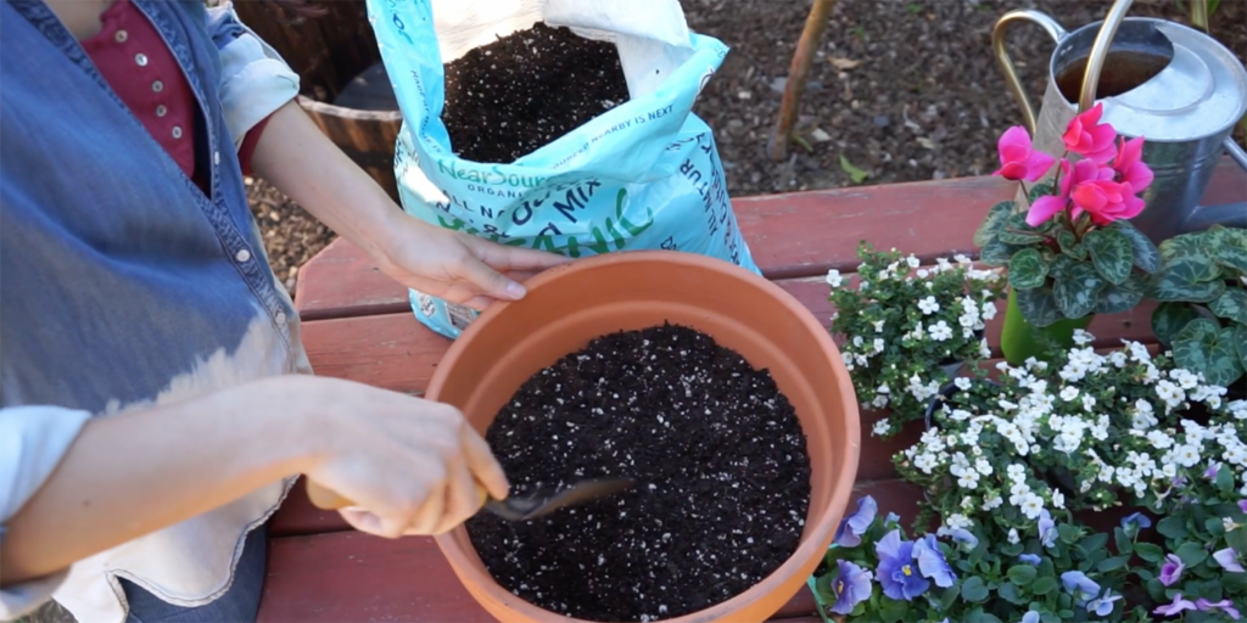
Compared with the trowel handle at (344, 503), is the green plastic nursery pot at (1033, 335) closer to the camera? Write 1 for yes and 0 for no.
0
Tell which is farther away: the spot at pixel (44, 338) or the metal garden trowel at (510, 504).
The metal garden trowel at (510, 504) lies farther out.
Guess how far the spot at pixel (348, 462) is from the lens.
Somewhere near 81.8 centimeters.
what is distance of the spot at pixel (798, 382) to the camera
119.8 centimeters from the camera.
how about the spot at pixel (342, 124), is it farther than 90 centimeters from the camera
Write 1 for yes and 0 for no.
1
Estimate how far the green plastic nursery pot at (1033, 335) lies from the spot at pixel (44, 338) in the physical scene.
My estimate is 94.7 centimeters.
